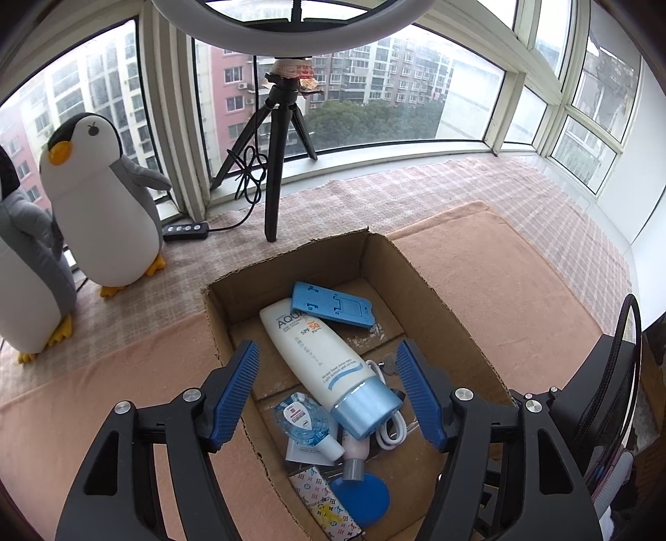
est. distance the surface at (393, 462) to the surface at (280, 438) = 9.2 centimeters.
est. distance the surface at (417, 168) to the surface at (410, 382) = 48.3 centimeters.
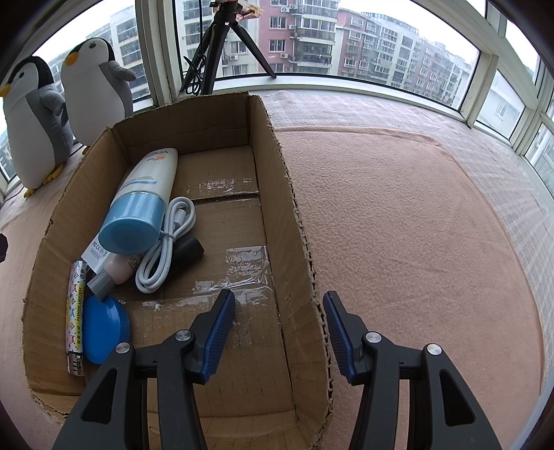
est. distance the surface at (242, 248) to the surface at (290, 291) = 5.9 centimeters.
est. distance the surface at (151, 209) to the surface at (232, 419) = 13.3 centimeters.
